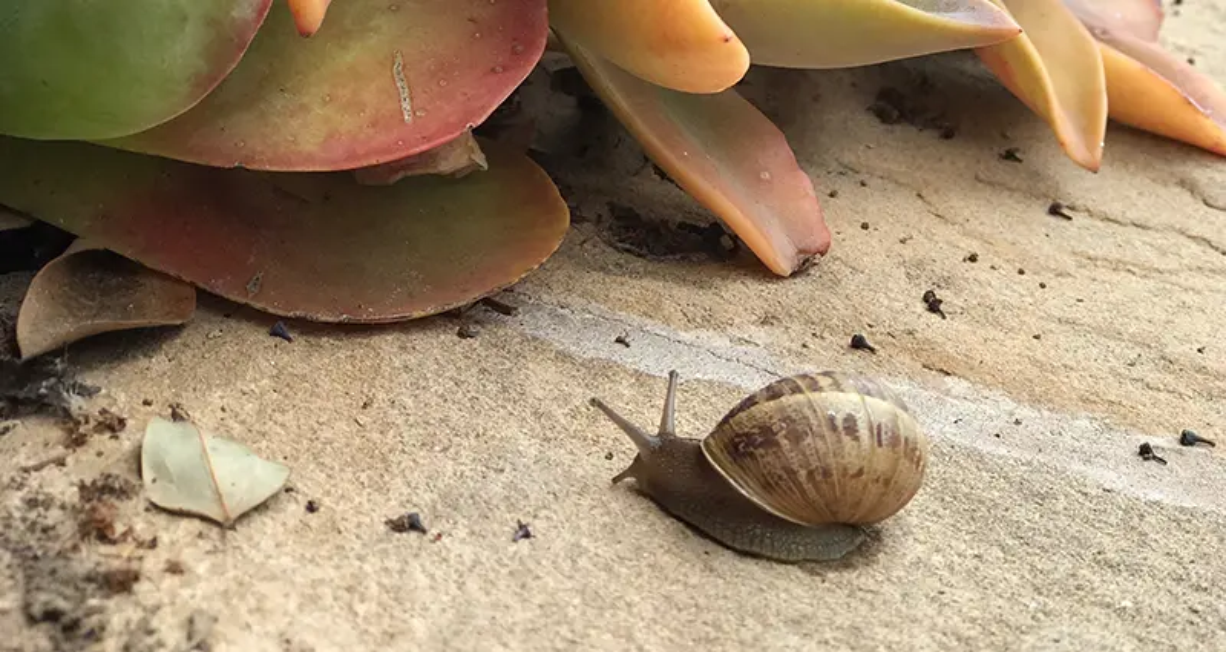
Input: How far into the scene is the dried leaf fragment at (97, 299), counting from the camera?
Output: about 27.9 centimeters
